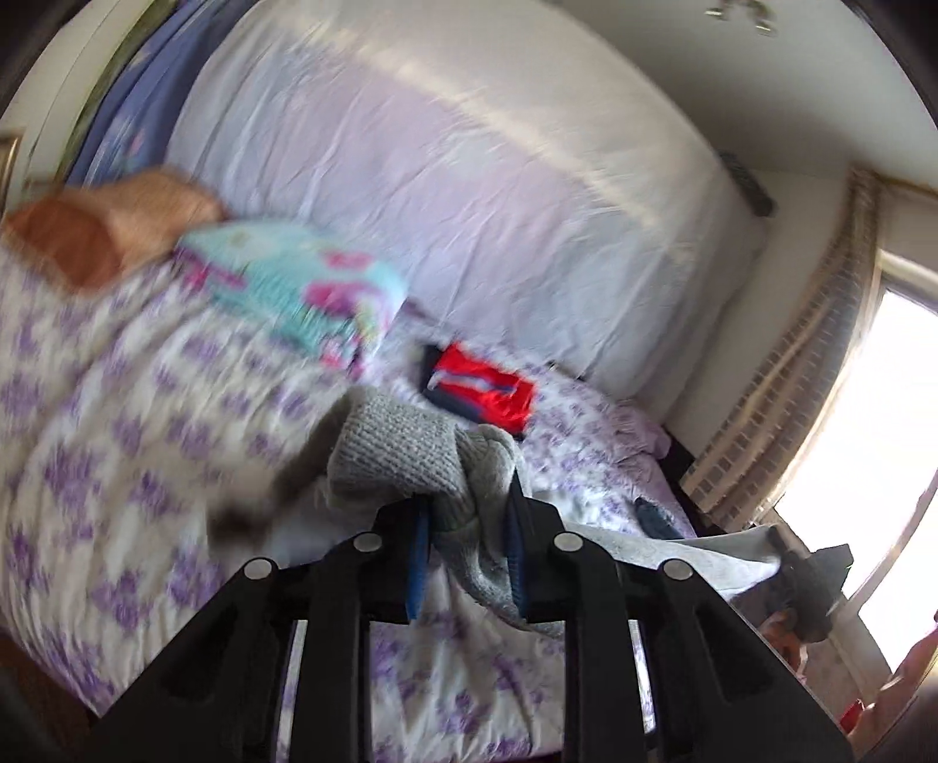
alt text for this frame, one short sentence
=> A gripper holds a grey knitted garment over a bed with a purple-flowered sheet.
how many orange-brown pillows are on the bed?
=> just one
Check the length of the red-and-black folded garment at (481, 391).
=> 10in.
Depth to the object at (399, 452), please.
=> 4in.
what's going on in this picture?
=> In a bedroom, a black two-jaw gripper is holding a grey knit item above a floral bed, with an orange-brown pillow, a turquoise flowered bundle and a red-and-black folded garment lying on the bed and a bright window to the right.
